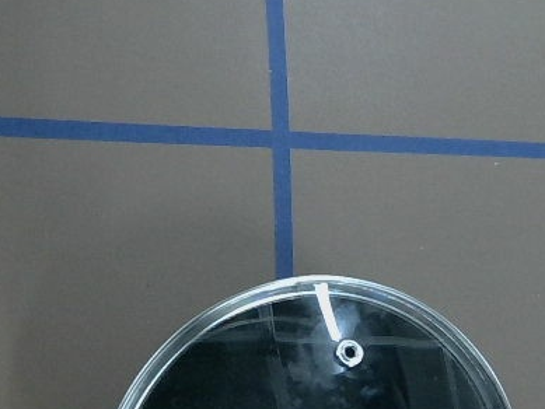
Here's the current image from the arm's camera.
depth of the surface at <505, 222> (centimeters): 38.6
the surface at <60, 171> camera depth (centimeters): 33.8
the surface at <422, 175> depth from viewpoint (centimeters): 38.0
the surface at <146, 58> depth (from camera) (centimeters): 35.8
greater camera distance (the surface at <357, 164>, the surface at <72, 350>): surface at <357, 164>
